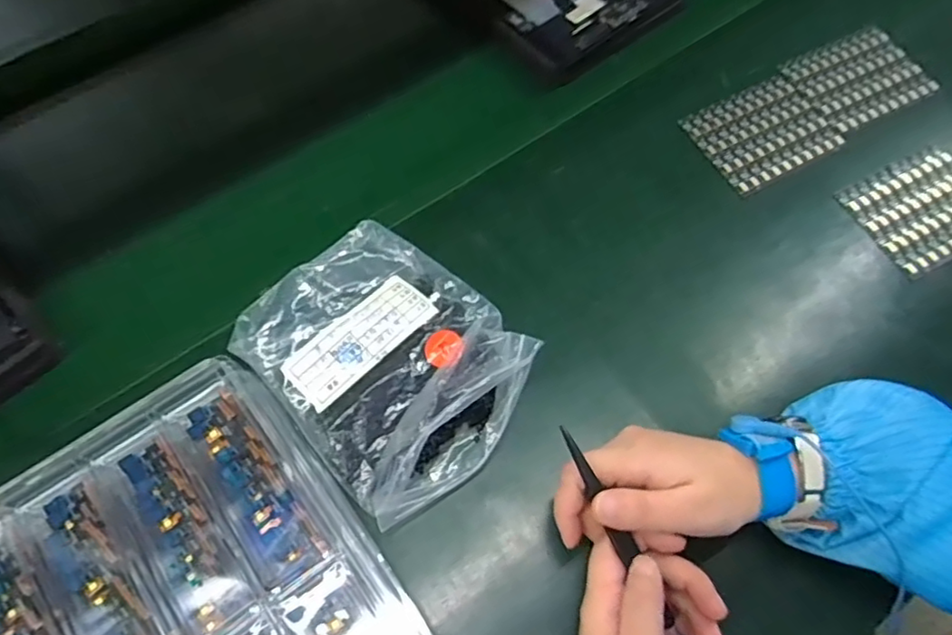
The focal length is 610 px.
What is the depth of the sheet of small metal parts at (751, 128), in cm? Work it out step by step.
Edges: (679, 121), (843, 141)
Physical span: about 12.7 cm
Span in the image = sqrt((843 - 679)^2 + (141 - 121)^2) = 165 px
Depth = focal length * physical span / span in the image = 610 * 12.7 / 165 = 47.0 cm
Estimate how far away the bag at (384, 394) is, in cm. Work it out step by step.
Edges: (305, 262), (479, 470)
Physical span: about 16.7 cm
Span in the image = sqrt((479 - 305)^2 + (470 - 262)^2) = 271 px
Depth = focal length * physical span / span in the image = 610 * 16.7 / 271 = 37.6 cm
